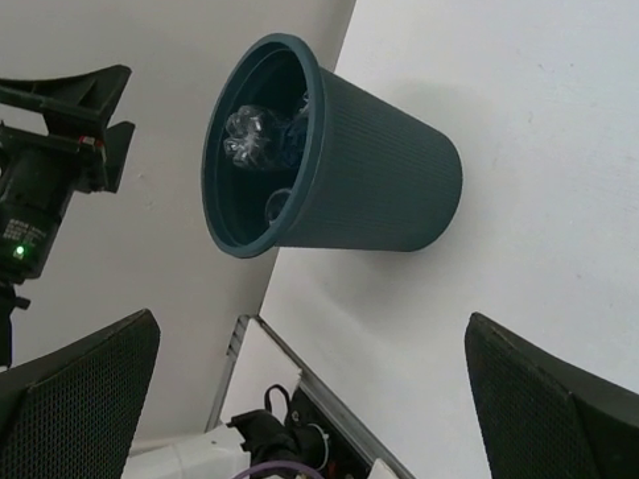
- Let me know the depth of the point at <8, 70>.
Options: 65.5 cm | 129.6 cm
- 65.5 cm
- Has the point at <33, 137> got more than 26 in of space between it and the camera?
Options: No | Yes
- No
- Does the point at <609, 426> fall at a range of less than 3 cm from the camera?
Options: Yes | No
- No
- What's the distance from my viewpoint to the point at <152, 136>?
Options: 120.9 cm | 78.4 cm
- 78.4 cm
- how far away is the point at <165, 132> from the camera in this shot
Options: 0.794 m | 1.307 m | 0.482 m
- 0.794 m
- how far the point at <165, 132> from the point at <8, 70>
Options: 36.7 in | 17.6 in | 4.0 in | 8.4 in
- 8.4 in
